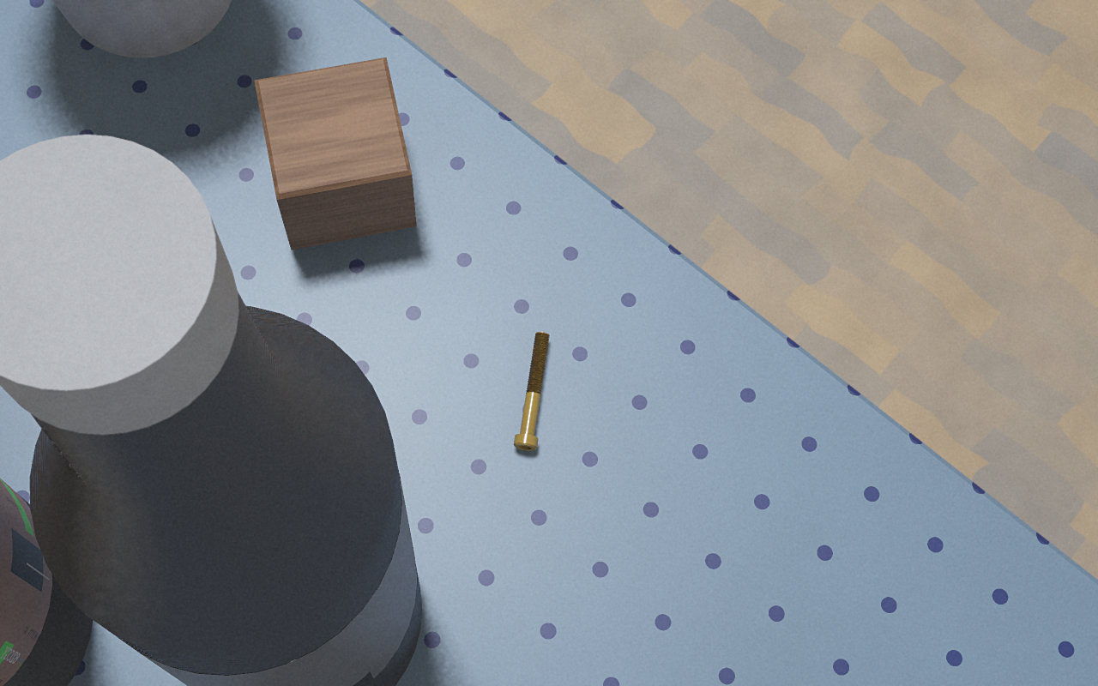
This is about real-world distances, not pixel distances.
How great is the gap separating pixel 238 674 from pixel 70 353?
0.118 metres

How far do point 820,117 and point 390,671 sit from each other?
105.9 centimetres

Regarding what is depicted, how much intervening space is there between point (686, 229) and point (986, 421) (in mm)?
293

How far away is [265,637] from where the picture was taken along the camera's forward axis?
244mm

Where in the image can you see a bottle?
(194,436)

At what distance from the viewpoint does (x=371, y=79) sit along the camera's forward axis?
1.300ft

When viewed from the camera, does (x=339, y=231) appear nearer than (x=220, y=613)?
No

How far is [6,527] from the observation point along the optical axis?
0.313 meters

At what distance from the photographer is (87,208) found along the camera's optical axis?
0.169 meters

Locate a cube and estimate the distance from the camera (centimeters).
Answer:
[337, 153], 38.9 centimeters

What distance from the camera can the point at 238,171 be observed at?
16.68 inches

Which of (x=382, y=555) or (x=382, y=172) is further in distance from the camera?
(x=382, y=172)

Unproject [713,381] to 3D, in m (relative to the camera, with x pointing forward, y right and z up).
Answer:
(0.410, 0.044, -0.010)

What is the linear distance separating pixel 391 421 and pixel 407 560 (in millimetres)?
101

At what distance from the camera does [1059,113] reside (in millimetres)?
1354

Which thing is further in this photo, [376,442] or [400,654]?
[400,654]

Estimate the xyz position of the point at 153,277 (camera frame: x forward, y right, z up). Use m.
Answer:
(0.167, -0.043, 0.007)

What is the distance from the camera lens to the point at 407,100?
1.422 feet

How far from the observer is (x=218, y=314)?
172 mm
